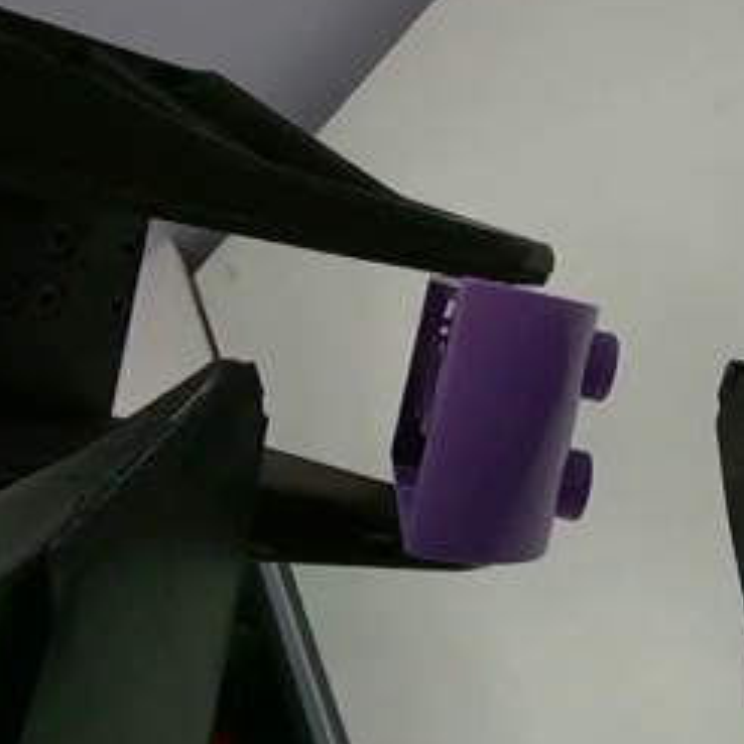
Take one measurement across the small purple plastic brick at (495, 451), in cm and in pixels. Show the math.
Real size ≈ 3.1 cm
Edge pixels: (471, 564), (529, 292)
Apparent size = sqrt((529 - 471)^2 + (564 - 292)^2) = 278 px
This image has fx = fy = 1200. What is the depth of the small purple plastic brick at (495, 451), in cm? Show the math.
Distance from the camera = focal length * real size / apparent size = 1200 * 3.1 / 278 = 13.4 cm
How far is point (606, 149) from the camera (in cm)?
53.6
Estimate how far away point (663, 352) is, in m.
0.468
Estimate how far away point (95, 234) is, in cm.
19.1
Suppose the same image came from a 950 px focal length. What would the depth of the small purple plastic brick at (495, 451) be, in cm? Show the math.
Distance from the camera = focal length * real size / apparent size = 950 * 3.1 / 278 = 10.6 cm
